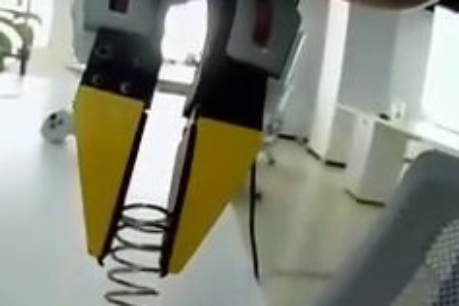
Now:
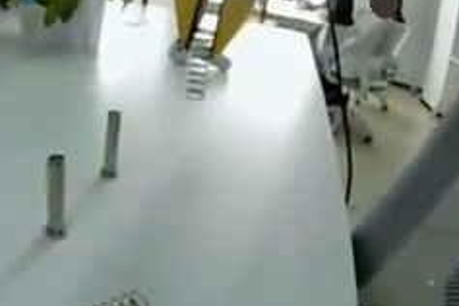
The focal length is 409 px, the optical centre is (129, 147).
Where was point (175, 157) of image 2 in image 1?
[47, 271]
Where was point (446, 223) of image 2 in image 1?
out of view
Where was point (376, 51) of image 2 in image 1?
hidden
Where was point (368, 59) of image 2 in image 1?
hidden
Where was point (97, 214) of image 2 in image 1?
out of view
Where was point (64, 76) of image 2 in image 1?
out of view
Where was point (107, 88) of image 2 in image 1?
out of view
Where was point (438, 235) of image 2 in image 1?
out of view
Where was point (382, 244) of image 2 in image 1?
out of view
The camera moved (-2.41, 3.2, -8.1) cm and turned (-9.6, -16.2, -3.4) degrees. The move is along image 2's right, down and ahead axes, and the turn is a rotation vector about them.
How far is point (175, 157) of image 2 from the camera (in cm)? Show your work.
Same point in image 1: (47, 271)
Lens distortion: too large to triangulate
Depth by eye ≈ 40.3 cm
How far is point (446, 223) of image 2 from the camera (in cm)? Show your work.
Same point in image 1: out of view, so can't triangulate
Depth by eye ≈ 22.6 cm
